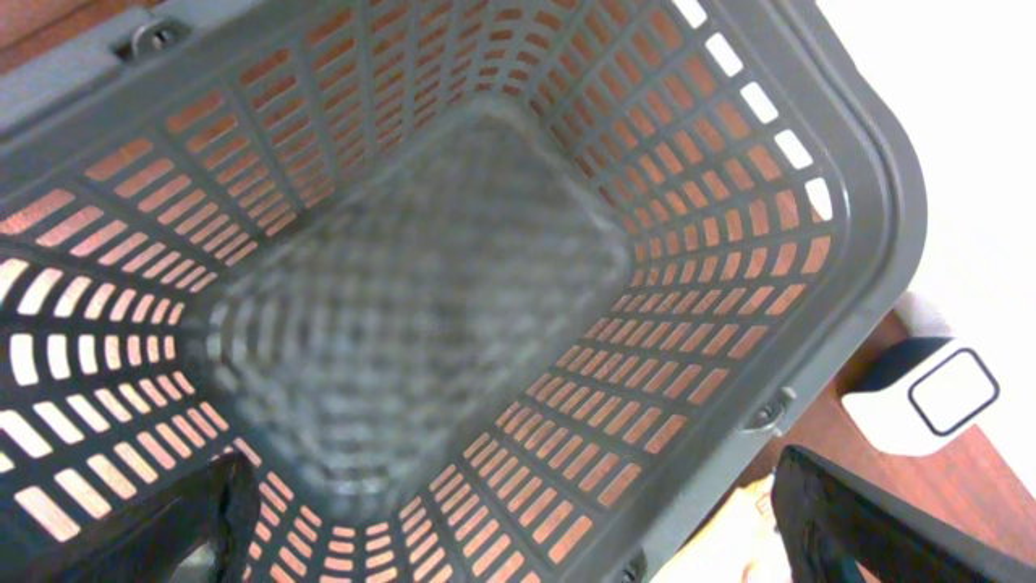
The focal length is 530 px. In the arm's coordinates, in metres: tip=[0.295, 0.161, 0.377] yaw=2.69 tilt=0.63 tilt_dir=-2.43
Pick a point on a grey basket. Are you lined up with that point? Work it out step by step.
Grey basket: at (462, 251)
Going straight down, the gripper lands at: (396, 380)
Offset right in the picture: about 0.053 m
Offset up in the picture: about 0.113 m
Picture right, in the arm's axes = (cos(yaw), sin(yaw)) = (cos(2.69), sin(2.69)) = (-0.900, 0.436)
Picture up, in the arm's axes = (-sin(yaw), cos(yaw)) = (-0.436, -0.900)
Move = offset right * picture right + offset up * picture up = 0.053 * (-0.900, 0.436) + 0.113 * (-0.436, -0.900) = (-0.097, -0.079) m
New position = tip + move = (0.295, 0.161) + (-0.097, -0.079) = (0.198, 0.082) m
Distance to move = sqrt((-0.097)^2 + (-0.079)^2) = 0.125 m
Lined up (within 0.02 m)? 0.125 >= 0.02, so no
